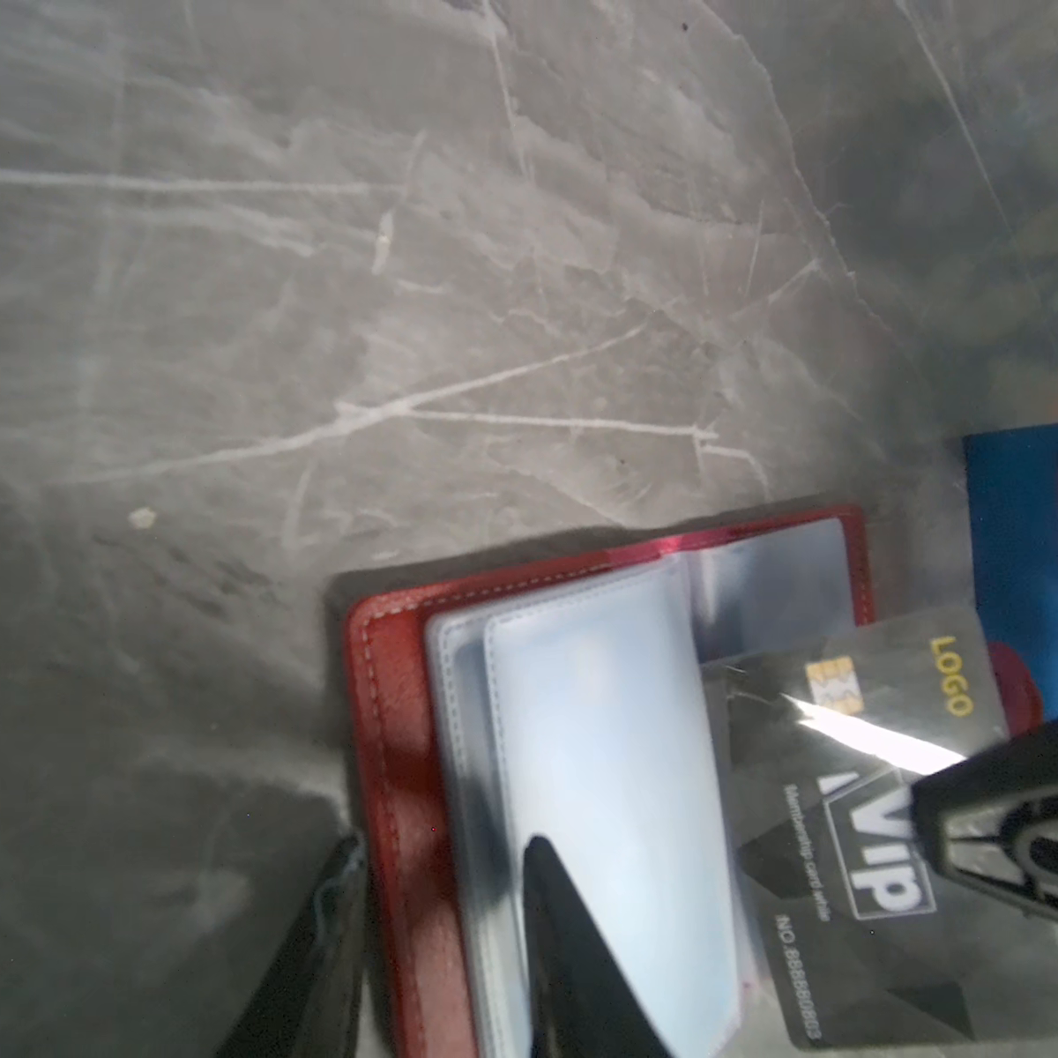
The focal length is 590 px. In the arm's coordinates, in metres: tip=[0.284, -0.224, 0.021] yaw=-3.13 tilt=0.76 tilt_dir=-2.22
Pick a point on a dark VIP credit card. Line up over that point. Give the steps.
Dark VIP credit card: pixel (853, 824)
Spot straight below the gripper: (446, 852)
Offset right in the picture ~ 0.085 m
Offset up in the picture ~ -0.005 m (as if seen from straight overhead; perspective puts the point's pixel above the landing spot)
Picture right, in the arm's axes = (cos(yaw), sin(yaw)) = (cos(-3.13), sin(-3.13)) = (-1.000, -0.012)
Picture up, in the arm's axes = (-sin(yaw), cos(yaw)) = (0.012, -1.000)
Move = offset right * picture right + offset up * picture up = 0.085 * (-1.000, -0.012) + (-0.005) * (0.012, -1.000) = (-0.085, 0.004) m
New position = tip + move = (0.284, -0.224) + (-0.085, 0.004) = (0.199, -0.220) m
Length of the move = sqrt((-0.085)**2 + 0.004**2) = 0.085 m
Lined up already (within 0.02 m)? 0.085 >= 0.02, so no
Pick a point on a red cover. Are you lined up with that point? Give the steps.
Red cover: pixel (393, 715)
Spot straight below the gripper: (446, 852)
Offset right in the picture ~ -0.009 m
Offset up in the picture ~ 0.022 m
Picture right, in the arm's axes = (cos(yaw), sin(yaw)) = (cos(-3.13), sin(-3.13)) = (-1.000, -0.012)
Picture up, in the arm's axes = (-sin(yaw), cos(yaw)) = (0.012, -1.000)
Move = offset right * picture right + offset up * picture up = -0.009 * (-1.000, -0.012) + 0.022 * (0.012, -1.000) = (0.009, -0.022) m
New position = tip + move = (0.284, -0.224) + (0.009, -0.022) = (0.293, -0.246) m
Length of the move = sqrt(0.009**2 + (-0.022)**2) = 0.024 m
Lined up (within 0.02 m)? 0.024 >= 0.02, so no
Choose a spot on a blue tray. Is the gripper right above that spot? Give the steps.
Blue tray: pixel (1017, 549)
Spot straight below the gripper: (446, 852)
Offset right in the picture ~ 0.228 m
Offset up in the picture ~ 0.054 m
Picture right, in the arm's axes = (cos(yaw), sin(yaw)) = (cos(-3.13), sin(-3.13)) = (-1.000, -0.012)
Picture up, in the arm's axes = (-sin(yaw), cos(yaw)) = (0.012, -1.000)
Move = offset right * picture right + offset up * picture up = 0.228 * (-1.000, -0.012) + 0.054 * (0.012, -1.000) = (-0.227, -0.057) m
New position = tip + move = (0.284, -0.224) + (-0.227, -0.057) = (0.057, -0.281) m
Length of the move = sqrt((-0.227)**2 + (-0.057)**2) = 0.234 m
Lined up (within 0.02 m)? 0.234 >= 0.02, so no
